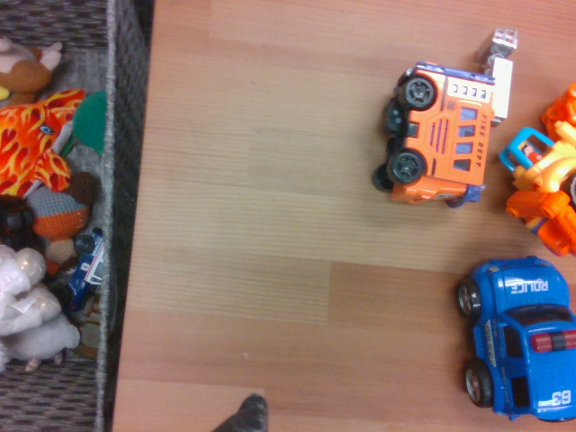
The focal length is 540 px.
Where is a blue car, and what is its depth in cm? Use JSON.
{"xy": [520, 373], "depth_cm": 32.1}
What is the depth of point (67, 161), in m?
0.80
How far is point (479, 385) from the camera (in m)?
0.34
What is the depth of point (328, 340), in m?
0.36
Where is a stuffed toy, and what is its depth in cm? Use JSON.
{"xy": [27, 67], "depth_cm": 78.2}
